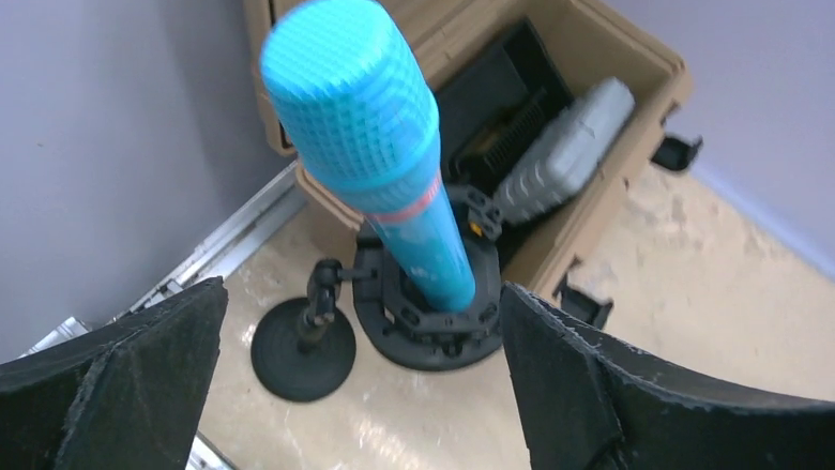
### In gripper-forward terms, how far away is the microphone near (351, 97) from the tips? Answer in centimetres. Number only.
1.1

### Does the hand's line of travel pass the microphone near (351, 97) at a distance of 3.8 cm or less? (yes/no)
no

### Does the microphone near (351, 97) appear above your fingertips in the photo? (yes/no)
yes

